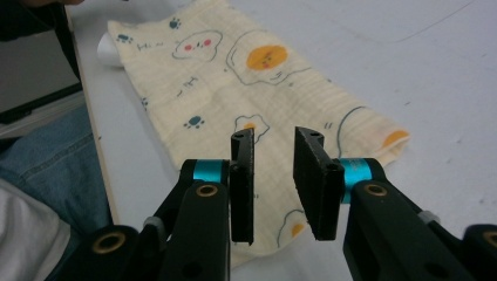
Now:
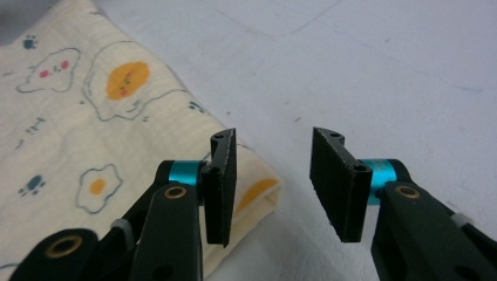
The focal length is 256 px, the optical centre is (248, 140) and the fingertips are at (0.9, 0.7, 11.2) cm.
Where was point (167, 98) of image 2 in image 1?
[308, 72]
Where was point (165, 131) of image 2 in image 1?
[311, 93]
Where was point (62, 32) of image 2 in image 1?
[204, 18]
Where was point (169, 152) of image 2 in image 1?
[316, 107]
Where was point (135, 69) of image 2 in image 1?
[274, 50]
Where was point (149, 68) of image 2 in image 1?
[287, 51]
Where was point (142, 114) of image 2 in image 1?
[285, 81]
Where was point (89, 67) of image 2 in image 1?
[232, 45]
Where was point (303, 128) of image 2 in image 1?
[413, 109]
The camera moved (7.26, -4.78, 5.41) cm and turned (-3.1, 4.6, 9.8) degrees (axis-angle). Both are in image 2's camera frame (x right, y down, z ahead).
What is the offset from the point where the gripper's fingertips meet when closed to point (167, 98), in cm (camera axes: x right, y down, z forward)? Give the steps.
In image 1: (308, 72)
Lens distortion: small
Without the rotation = (308, 72) rotated by (3.1, -4.6, -9.8) degrees = (274, 50)
Parallax in x = 274 − 167 = 107 px
Pixels from centre = 274 − 248 = 26 px
Depth = (focal length × move right − pixels from centre × move ahead) / parallax = (256 × 7.26 − 26 × 5.41) / 107 = (1858.56 − 140.66) / 107 = 1717.9 / 107 = 16.1 cm
Right of the camera = (x − centre x) × depth / focal length = (167 − 248) × 16.1 / 256 = -5.1 cm
Down from the camera = (y − centre y) × depth / focal length = (98 − 140) × 16.1 / 256 = -2.6 cm
From the fingertips = (right, down, depth) − fingertips = (-5.1, -2.6, 16.1) − (0.9, 0.7, 11.2) = (-6.0, -3.3, 4.9) cm
Is that point where the fingertips would close? no
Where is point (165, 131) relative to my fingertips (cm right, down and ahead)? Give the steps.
In image 1: (311, 93)
Lens distortion: small
Without the rotation = (311, 93) rotated by (3.1, -4.6, -9.8) degrees = (280, 71)
Parallax in x = 280 − 165 = 115 px
Pixels from centre = 280 − 248 = 32 px
Depth = (focal length × move right − pixels from centre × move ahead) / parallax = (256 × 7.26 − 32 × 5.41) / 115 = (1858.56 − 173.12) / 115 = 1685.44 / 115 = 14.7 cm
Right of the camera = (x − centre x) × depth / focal length = (165 − 248) × 14.7 / 256 = -4.8 cm
Down from the camera = (y − centre y) × depth / focal length = (131 − 140) × 14.7 / 256 = -0.5 cm
From the fingertips = (right, down, depth) − fingertips = (-4.8, -0.5, 14.7) − (0.9, 0.7, 11.2) = (-5.7, -1.2, 3.5) cm
Is that point where the fingertips would close? no
